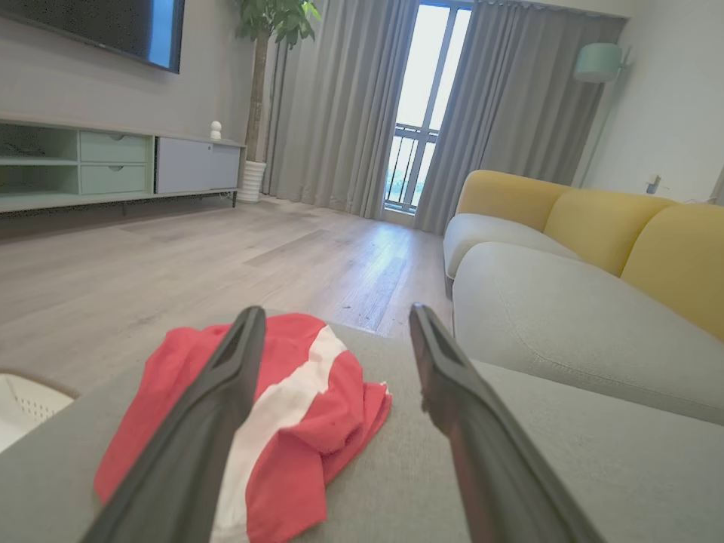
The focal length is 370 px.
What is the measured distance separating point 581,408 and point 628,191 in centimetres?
246.3

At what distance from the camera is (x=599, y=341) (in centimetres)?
67.1

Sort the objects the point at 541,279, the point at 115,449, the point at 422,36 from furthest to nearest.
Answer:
the point at 422,36 → the point at 541,279 → the point at 115,449

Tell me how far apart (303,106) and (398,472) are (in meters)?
3.888

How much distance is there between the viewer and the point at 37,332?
885 millimetres

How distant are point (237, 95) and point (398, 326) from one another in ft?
8.949

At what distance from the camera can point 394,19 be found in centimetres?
339.2

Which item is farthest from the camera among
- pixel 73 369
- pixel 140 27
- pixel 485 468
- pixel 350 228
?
pixel 350 228

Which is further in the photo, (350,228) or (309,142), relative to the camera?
(309,142)

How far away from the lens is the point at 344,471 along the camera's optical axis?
0.246 metres

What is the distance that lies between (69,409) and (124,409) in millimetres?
44

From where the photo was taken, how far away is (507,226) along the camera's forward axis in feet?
7.174

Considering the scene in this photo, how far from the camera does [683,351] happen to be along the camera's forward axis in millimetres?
697

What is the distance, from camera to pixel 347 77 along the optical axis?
355.6 centimetres

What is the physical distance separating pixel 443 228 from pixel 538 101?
1327mm

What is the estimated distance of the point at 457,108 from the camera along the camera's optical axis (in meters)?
3.435

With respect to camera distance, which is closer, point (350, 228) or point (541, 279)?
point (541, 279)

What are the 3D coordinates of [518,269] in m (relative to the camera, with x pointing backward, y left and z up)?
(-1.117, -0.458, 0.004)

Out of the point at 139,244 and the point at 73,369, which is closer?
the point at 73,369

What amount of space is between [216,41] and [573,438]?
329.4 centimetres

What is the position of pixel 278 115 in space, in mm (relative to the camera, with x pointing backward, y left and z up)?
(-3722, 841, 1577)

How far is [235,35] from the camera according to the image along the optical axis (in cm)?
292.7

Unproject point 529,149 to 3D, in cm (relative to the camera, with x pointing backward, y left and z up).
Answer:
(-339.0, -147.6, 107.4)
